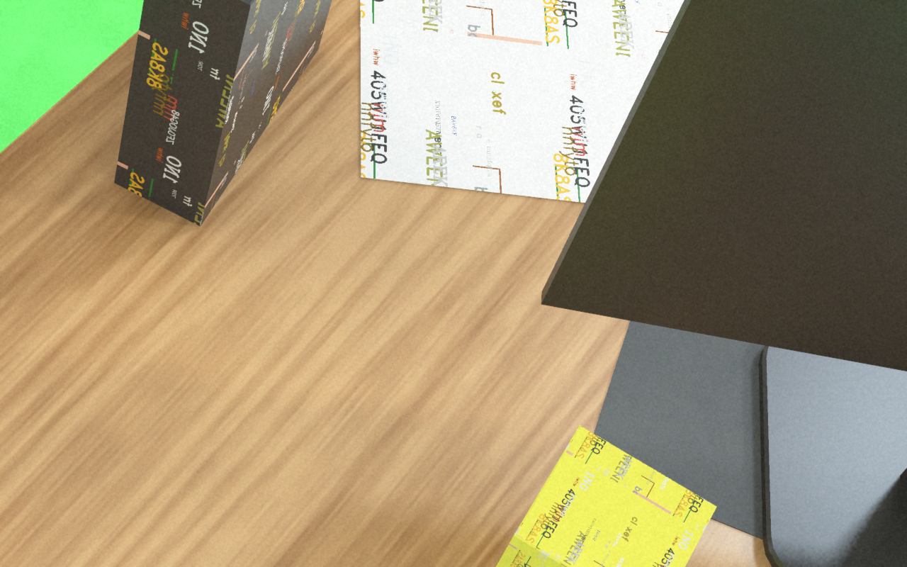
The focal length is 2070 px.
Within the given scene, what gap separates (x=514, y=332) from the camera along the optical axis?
3.987 ft

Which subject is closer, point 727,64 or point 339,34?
point 727,64

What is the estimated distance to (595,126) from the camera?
1314 millimetres

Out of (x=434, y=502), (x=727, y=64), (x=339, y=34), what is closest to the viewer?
(x=727, y=64)

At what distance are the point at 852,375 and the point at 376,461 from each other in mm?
300

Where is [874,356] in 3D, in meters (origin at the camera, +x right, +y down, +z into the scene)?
(0.226, 0.039, 1.108)

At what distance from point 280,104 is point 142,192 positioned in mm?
113

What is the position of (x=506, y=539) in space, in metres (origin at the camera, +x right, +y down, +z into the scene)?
(0.029, 0.141, 1.139)

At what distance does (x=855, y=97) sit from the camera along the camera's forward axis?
934mm

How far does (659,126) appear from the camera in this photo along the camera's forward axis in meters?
0.96

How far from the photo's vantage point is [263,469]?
1.13 metres

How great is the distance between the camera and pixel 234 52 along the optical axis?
1075mm

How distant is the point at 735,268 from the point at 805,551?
0.20 meters

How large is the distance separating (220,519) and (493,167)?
30.1 centimetres

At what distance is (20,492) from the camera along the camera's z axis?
3.570ft

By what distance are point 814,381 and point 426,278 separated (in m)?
0.24

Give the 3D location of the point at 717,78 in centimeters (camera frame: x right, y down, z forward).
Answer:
(11.8, -9.2, 92.9)

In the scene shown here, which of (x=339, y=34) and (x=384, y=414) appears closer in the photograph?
(x=384, y=414)

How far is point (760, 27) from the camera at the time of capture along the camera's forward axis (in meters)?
0.90

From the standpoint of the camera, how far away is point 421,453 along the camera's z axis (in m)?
1.16

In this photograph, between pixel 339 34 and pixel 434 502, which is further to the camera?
pixel 339 34

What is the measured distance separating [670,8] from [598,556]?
22.19 inches

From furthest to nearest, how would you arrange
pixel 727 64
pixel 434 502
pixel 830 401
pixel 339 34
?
pixel 339 34 → pixel 830 401 → pixel 434 502 → pixel 727 64
